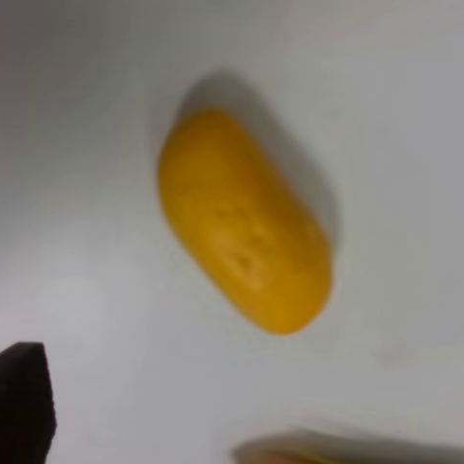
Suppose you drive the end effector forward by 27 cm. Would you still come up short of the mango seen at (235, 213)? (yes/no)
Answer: No
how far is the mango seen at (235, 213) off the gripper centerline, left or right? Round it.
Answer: Left by 2 cm
